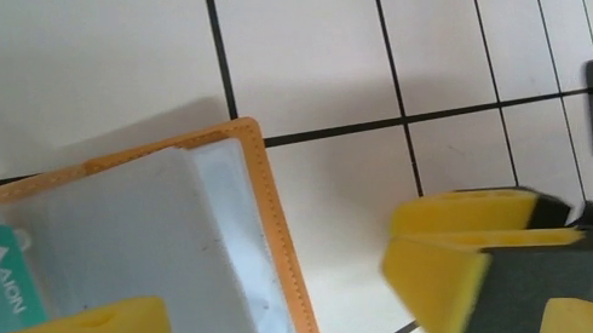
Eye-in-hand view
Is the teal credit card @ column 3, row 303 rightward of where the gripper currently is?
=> no
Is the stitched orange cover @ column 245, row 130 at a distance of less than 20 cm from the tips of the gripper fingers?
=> yes
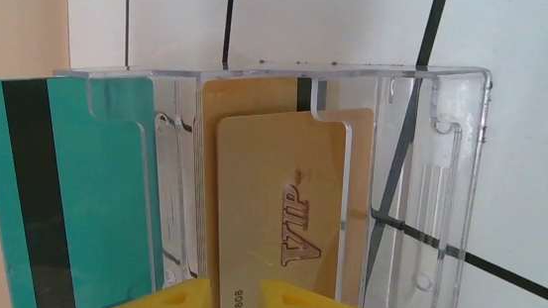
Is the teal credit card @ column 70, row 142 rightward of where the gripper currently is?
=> no
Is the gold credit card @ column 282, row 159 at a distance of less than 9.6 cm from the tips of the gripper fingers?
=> yes
